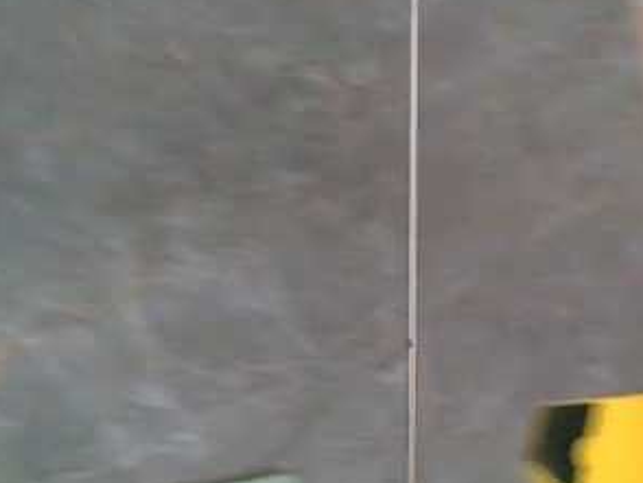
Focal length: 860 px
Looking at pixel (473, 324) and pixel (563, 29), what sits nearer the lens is pixel (473, 324).
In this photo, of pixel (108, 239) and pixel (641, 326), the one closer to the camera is pixel (108, 239).
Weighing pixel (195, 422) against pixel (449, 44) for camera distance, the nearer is pixel (195, 422).
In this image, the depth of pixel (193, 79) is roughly 0.379 m.
